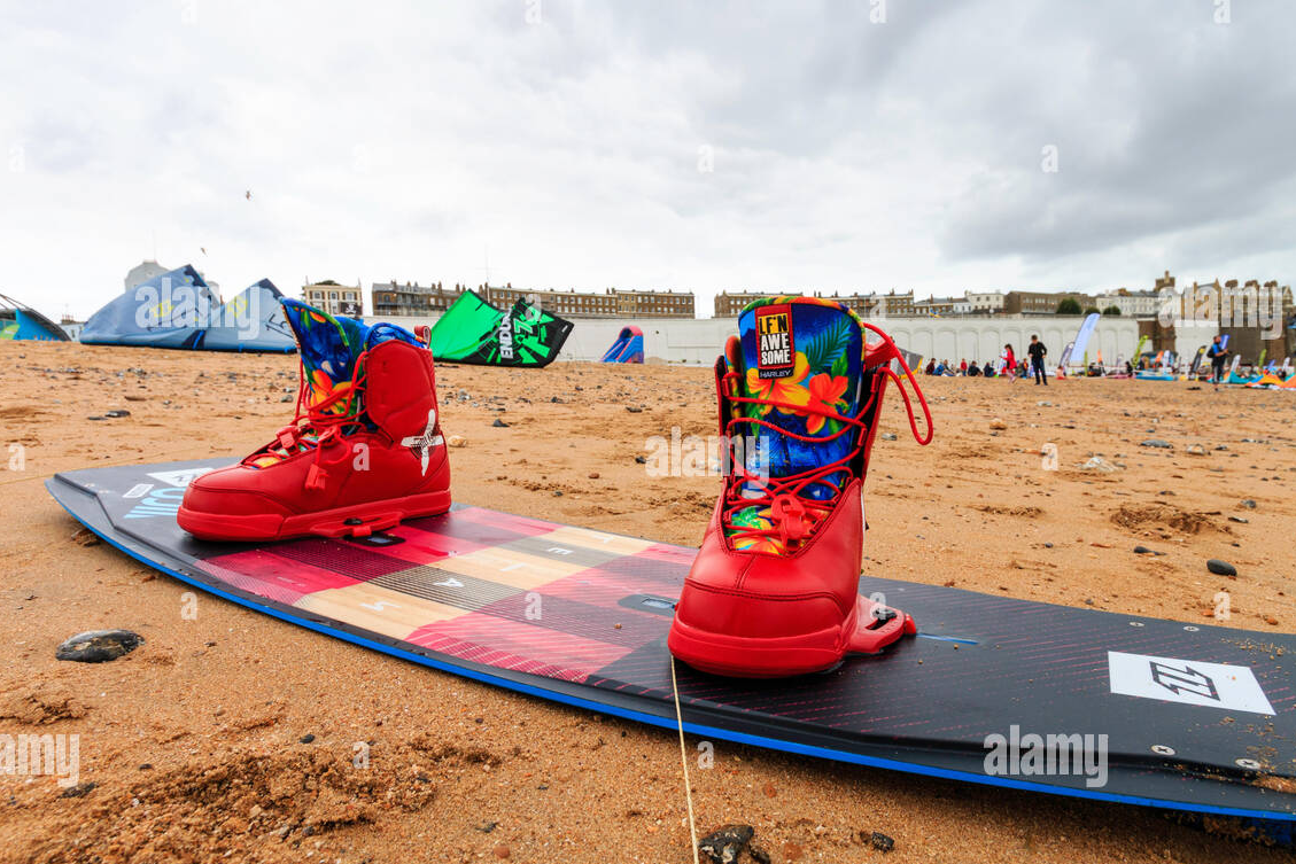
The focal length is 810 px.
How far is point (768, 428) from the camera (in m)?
0.678
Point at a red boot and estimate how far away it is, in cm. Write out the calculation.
Pixel: (792, 498)
Edge pixels: (766, 674), (820, 301)
Apparent span = √((820 - 766)² + (674 - 301)²) = 377 px
Actual span ≈ 30.0 cm
Depth = focal length × actual span / apparent span = 810 × 30.0 / 377 = 64.5 cm
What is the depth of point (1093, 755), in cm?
49.2
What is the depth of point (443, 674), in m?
0.646
